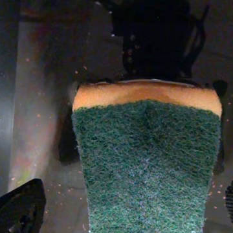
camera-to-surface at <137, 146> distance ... 7.4 cm
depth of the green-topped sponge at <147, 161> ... 7.7 cm
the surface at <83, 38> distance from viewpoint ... 8.8 cm
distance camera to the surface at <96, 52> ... 8.9 cm
